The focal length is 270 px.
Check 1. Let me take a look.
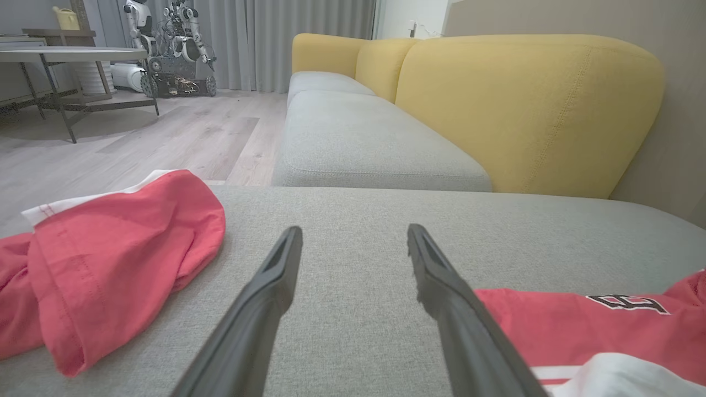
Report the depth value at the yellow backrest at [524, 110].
roughly 2 feet

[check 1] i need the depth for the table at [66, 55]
roughly 4 feet

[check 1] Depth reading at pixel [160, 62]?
roughly 8 feet

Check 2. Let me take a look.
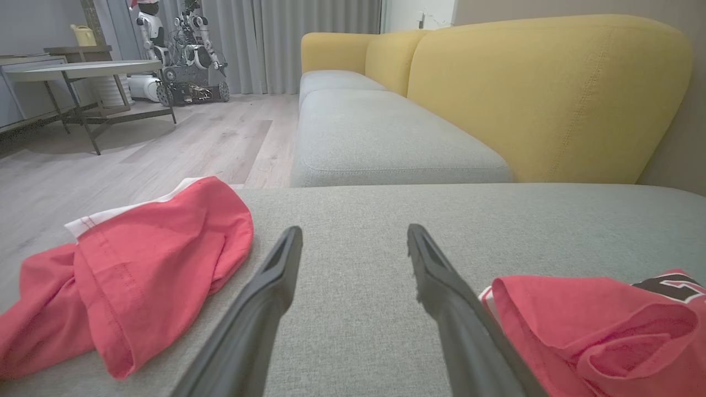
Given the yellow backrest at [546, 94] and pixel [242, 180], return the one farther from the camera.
pixel [242, 180]

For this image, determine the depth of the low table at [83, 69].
roughly 4 feet

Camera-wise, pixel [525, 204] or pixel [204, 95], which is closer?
pixel [525, 204]

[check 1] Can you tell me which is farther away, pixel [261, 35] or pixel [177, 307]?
pixel [261, 35]

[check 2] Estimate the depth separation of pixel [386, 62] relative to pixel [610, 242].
roughly 5 feet

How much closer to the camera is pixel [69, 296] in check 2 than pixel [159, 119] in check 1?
6 feet

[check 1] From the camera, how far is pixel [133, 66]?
roughly 8 feet

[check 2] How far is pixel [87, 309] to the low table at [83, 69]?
roughly 6 feet

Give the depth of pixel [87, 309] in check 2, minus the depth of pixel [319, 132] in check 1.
-2 feet

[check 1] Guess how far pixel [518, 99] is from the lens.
roughly 2 feet

